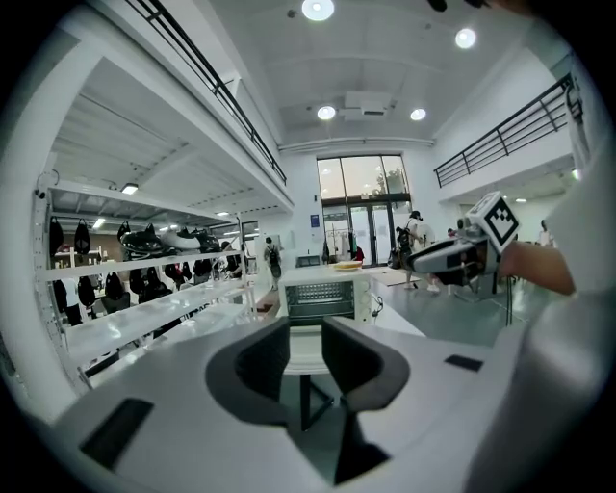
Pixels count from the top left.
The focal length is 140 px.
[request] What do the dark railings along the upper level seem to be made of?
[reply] Painted metal
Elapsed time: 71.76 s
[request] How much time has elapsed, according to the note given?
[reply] 71.76 seconds
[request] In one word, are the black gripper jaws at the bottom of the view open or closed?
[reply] Open
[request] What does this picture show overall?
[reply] A fisheye view from a gripper of a large, bright indoor space with white shelving, people in the background and upper-level railings.
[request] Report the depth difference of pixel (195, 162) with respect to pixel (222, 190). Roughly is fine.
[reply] Something like -124 centimetres.
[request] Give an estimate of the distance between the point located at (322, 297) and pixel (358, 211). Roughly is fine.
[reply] Roughly 483 centimetres in a straight line.
